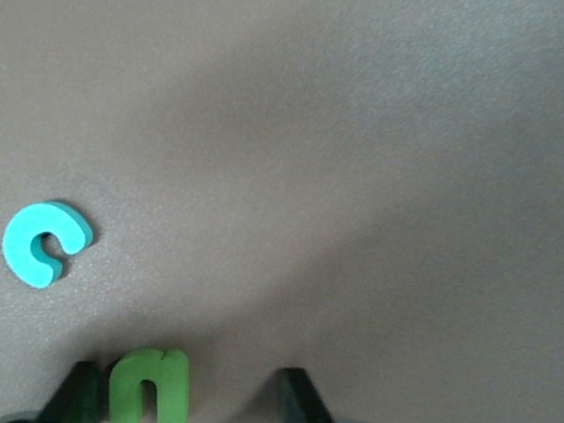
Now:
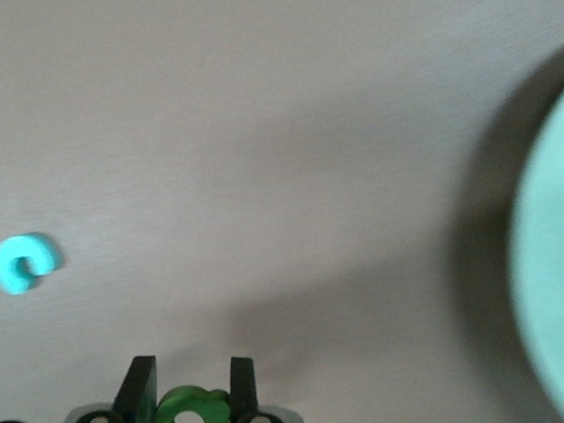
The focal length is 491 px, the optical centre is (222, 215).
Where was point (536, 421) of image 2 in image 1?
out of view
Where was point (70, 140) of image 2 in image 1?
[88, 65]
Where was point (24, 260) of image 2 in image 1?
[49, 237]
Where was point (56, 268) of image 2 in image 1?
[93, 241]
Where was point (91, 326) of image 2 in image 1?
[152, 312]
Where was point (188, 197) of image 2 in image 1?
[261, 117]
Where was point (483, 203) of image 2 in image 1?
out of view
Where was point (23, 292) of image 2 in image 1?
[54, 279]
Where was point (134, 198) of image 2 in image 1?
[187, 130]
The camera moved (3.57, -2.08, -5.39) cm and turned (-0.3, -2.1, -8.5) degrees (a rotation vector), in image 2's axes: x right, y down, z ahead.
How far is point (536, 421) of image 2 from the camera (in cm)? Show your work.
Match in image 1: out of view, so can't triangulate
Depth: about 19.6 cm
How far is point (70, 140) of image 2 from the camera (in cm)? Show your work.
Match in image 1: (88, 65)
Lens distortion: small
With the camera's turn undone = (88, 65) rotated by (0.3, 2.1, 8.5) degrees = (130, 47)
Shift in y = 47 - 140 = -93 px
Pixels from centre = 47 - 215 = -168 px
Depth = (focal length * move down - pixels from centre * move ahead) / shift = (491 * (-2.08) - (-168) * (-5.39)) / (-93) = (-1021.28 - 905.52) / (-93) = -1926.8 / (-93) = 20.7 cm
